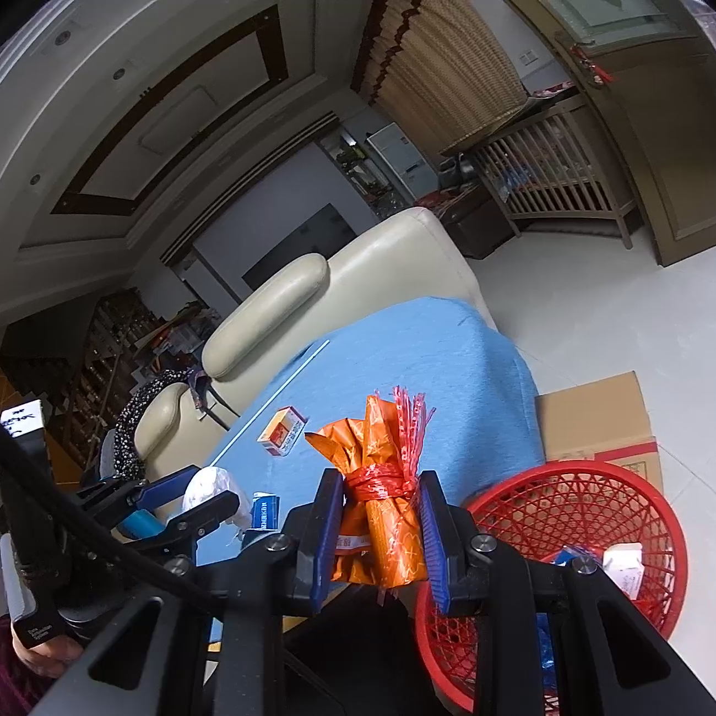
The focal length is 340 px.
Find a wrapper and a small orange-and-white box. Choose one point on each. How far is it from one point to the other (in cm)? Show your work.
Wrapper: pixel (374, 451), depth ≈ 12.6 cm
Small orange-and-white box: pixel (286, 426), depth ≈ 59.9 cm
Gap in the image plane ≈ 16.8 cm
Depth gap = 59.9 - 12.6 = 47.3 cm
Straight-line distance = √(gap in the image plane² + depth gap²) = √(16.8² + 47.3²) = 50.2 cm
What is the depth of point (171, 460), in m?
1.141
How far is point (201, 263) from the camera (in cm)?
438.3
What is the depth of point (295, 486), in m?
0.487
